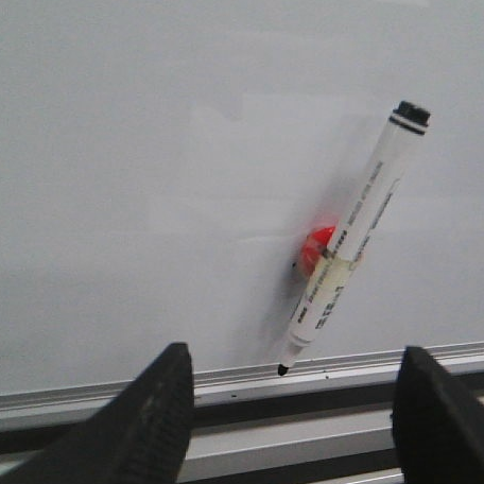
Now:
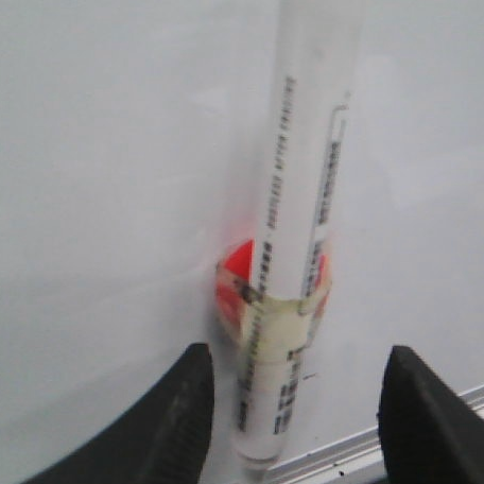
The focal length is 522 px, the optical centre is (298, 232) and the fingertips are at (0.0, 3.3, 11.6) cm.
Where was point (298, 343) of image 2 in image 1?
[342, 284]
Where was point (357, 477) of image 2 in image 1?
[334, 382]
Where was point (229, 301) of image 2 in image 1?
[311, 255]
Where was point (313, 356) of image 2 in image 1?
[343, 295]
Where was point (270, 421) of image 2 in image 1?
[316, 320]
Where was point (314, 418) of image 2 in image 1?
[323, 338]
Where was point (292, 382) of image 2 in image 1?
[333, 303]
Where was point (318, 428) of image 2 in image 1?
[323, 343]
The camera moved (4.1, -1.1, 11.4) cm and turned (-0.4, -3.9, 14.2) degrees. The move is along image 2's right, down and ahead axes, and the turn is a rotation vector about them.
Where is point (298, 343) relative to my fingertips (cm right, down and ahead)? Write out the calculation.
Same point in image 1: (342, 284)
Lens distortion: small
Corrected for the turn = (342, 284) rotated by (0.4, 3.9, -14.2) degrees = (389, 264)
Parallax in x = 389 - 298 = 91 px
Pixels from centre = 389 - 298 = 91 px
Depth = (focal length * move right - pixels from centre * move ahead) / parallax = (522 * 4.1 - 91 * 11.4) / 91 = (2140.2 - 1037.4) / 91 = 1102.8 / 91 = 12.1 cm
Right of the camera = (x - centre x) * depth / focal length = (298 - 298) * 12.1 / 522 = 0.0 cm
Down from the camera = (y - centre y) * depth / focal length = (343 - 232) * 12.1 / 522 = 2.6 cm
Offset = (right, down, depth) - fingertips = (0.0, 2.6, 12.1) - (0.0, 3.3, 11.6) = (0.0, -0.7, 0.5) cm
Would closing now pinch that exact spot? maybe
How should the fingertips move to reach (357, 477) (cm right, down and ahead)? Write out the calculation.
Same point in image 1: (334, 382)
Lens distortion: small
Corrected for the turn = (334, 382) rotated by (0.4, 3.9, -14.2) degrees = (405, 362)
Parallax in y = 362 - 477 = -115 px
Pixels from centre = 362 - 232 = 130 px
Depth = (focal length * move down - pixels from centre * move ahead) / parallax = (522 * (-1.1) - 130 * 11.4) / (-115) = (-574.2 - 1482) / (-115) = -2056.2 / (-115) = 17.9 cm
Right of the camera = (x - centre x) * depth / focal length = (357 - 298) * 17.9 / 522 = 2.0 cm
Down from the camera = (y - centre y) * depth / focal length = (477 - 232) * 17.9 / 522 = 8.4 cm
Offset = (right, down, depth) - fingertips = (2.0, 8.4, 17.9) - (0.0, 3.3, 11.6) = (2.0, 5.1, 6.3) cm
Would closing now pinch that exact spot? no
